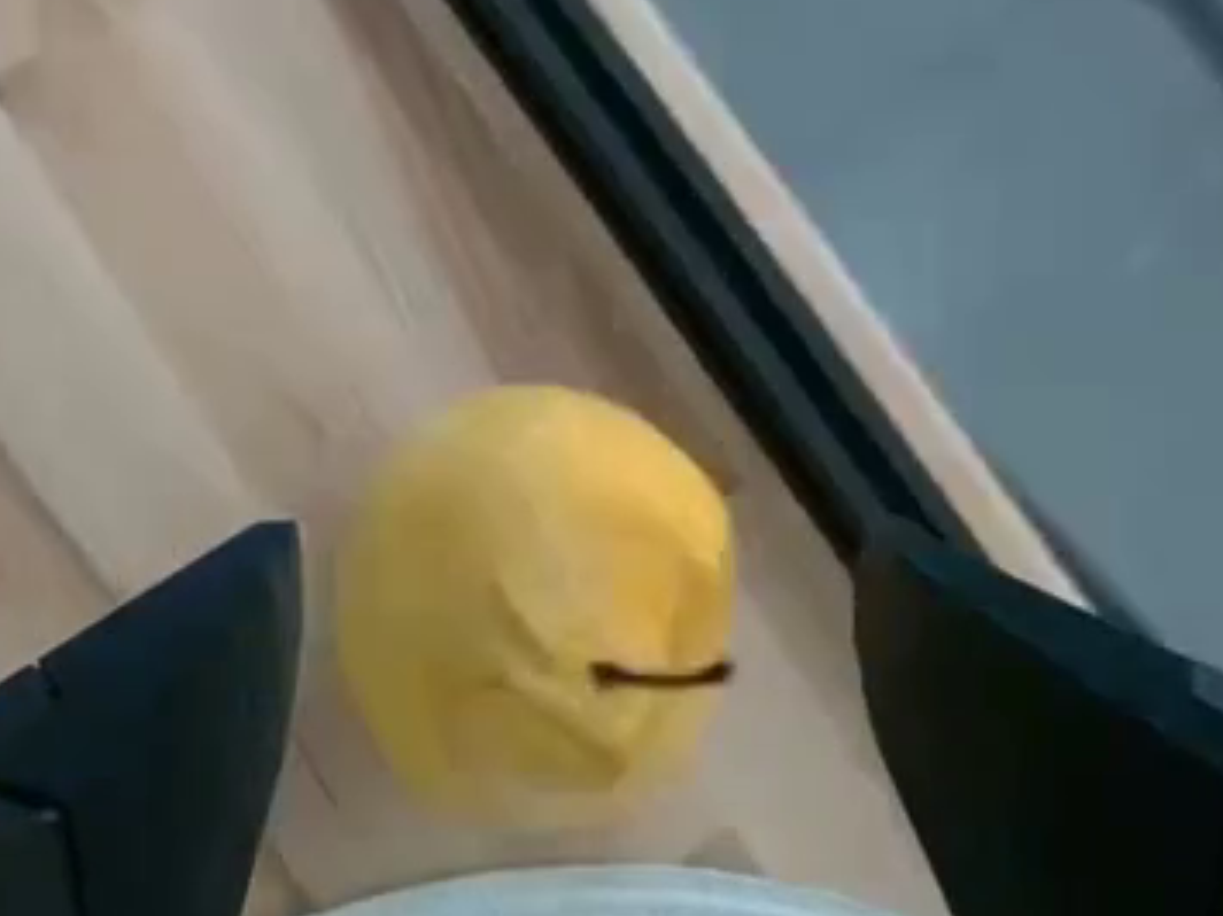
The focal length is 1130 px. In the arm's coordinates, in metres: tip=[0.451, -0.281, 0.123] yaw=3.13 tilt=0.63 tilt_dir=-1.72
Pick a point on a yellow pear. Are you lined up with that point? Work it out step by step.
Yellow pear: at (539, 600)
Where the gripper would land if lowered straight down: (522, 635)
Offset right in the picture ≈ 0.003 m
Offset up in the picture ≈ 0.005 m
Picture right, in the arm's axes = (cos(yaw), sin(yaw)) = (cos(3.13), sin(3.13)) = (-1.000, 0.012)
Picture up, in the arm's axes = (-sin(yaw), cos(yaw)) = (-0.012, -1.000)
Move = offset right * picture right + offset up * picture up = 0.003 * (-1.000, 0.012) + 0.005 * (-0.012, -1.000) = (-0.003, -0.005) m
Target = tip + move = (0.451, -0.281) + (-0.003, -0.005) = (0.448, -0.286) m
Distance to move = sqrt((-0.003)^2 + (-0.005)^2) = 0.006 m
Lined up (within 0.02 m)? 0.006 < 0.02, so yes
